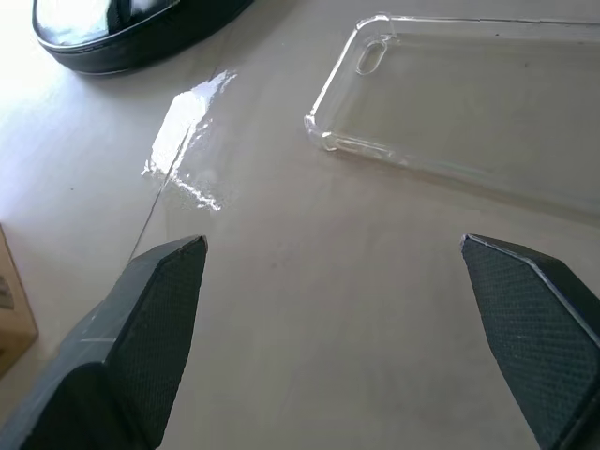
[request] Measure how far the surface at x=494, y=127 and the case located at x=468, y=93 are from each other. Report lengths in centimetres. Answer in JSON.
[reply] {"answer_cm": 1.9}
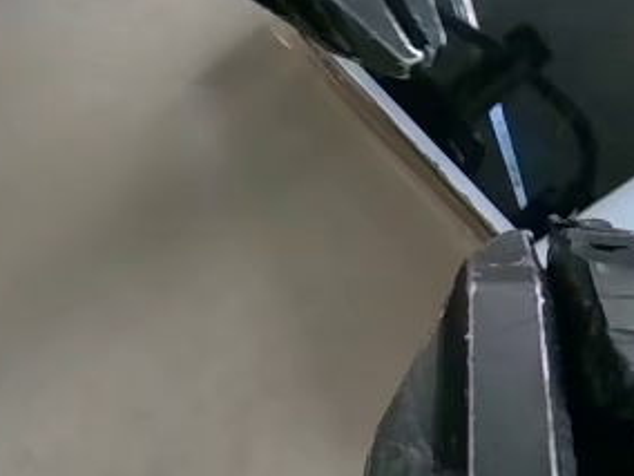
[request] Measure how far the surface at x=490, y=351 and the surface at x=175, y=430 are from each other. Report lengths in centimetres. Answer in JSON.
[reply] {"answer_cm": 9.9}
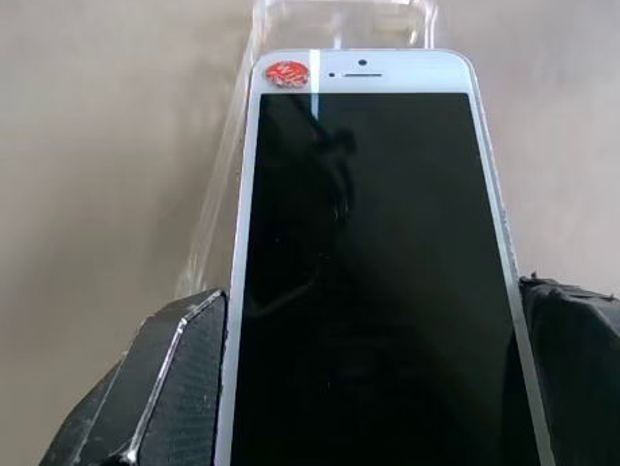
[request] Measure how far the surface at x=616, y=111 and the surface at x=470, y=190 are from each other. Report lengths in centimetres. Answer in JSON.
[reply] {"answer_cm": 9.9}
